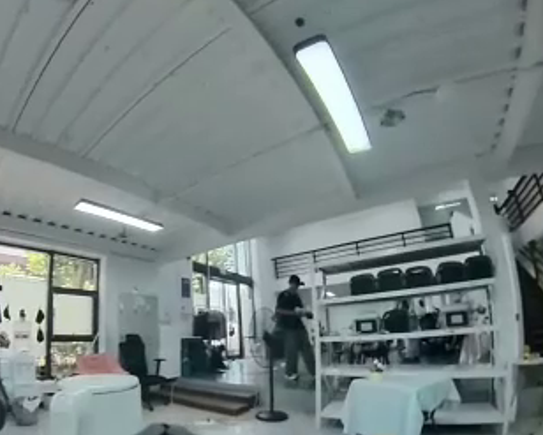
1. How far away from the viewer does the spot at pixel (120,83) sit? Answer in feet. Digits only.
5.6
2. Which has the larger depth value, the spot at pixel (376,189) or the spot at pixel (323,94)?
spot at pixel (376,189)
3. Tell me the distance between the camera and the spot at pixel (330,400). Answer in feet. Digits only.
9.7
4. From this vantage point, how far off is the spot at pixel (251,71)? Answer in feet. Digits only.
6.4
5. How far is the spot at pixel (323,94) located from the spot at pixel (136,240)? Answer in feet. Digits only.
12.8
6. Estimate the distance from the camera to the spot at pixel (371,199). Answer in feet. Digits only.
11.8
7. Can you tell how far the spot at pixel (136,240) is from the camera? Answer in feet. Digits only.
14.3
